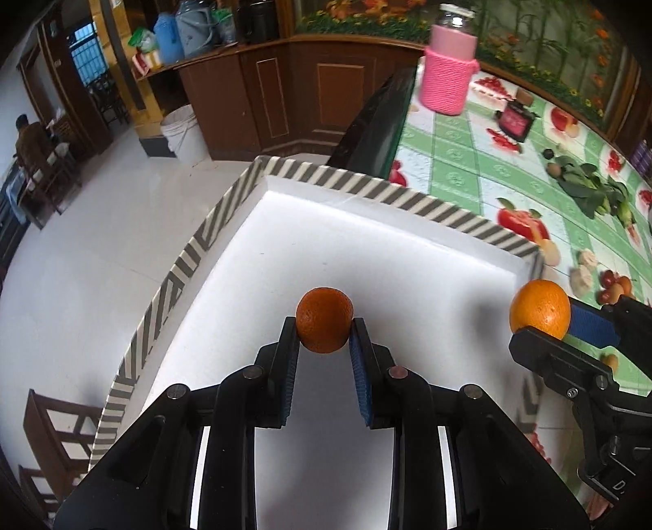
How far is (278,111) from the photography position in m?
1.156

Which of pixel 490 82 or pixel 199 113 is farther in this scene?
pixel 199 113

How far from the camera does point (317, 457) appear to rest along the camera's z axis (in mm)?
109

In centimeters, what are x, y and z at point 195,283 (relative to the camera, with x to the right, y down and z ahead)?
(-8.2, 1.1, 14.7)

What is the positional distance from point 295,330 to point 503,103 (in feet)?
1.865

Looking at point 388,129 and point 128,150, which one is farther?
point 128,150

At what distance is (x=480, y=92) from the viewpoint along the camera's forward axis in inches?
13.39

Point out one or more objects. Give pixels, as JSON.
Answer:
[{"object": "tiled floor", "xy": [102, 253]}]

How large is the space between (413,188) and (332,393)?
0.616ft

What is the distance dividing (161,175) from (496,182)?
190.9cm

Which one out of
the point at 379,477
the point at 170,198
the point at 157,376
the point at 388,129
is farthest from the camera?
the point at 170,198

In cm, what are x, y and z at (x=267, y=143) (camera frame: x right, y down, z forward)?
(-32.0, -71.5, 131.4)

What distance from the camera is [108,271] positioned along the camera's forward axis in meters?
1.070

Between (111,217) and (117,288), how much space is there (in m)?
0.685

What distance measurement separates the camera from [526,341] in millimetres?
75

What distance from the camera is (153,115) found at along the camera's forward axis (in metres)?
1.246

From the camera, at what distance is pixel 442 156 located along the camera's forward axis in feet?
0.811

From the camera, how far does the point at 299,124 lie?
1.275 meters
